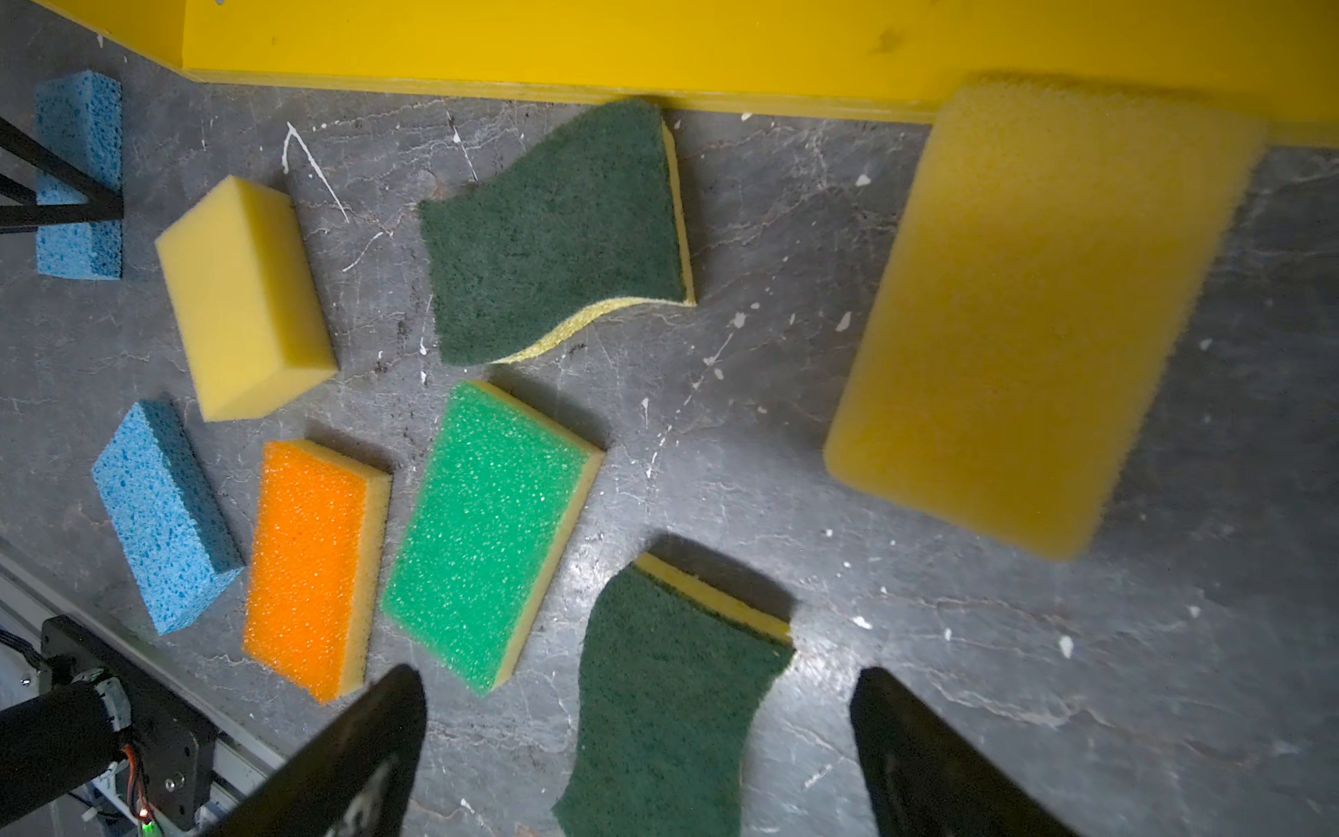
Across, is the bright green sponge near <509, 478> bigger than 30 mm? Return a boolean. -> True
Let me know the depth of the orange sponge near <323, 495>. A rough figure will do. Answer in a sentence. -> Measured from the camera, the orange sponge near <323, 495> is 234 mm away.
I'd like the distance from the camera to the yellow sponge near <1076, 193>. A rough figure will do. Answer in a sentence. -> The yellow sponge near <1076, 193> appears at a camera distance of 122 mm.
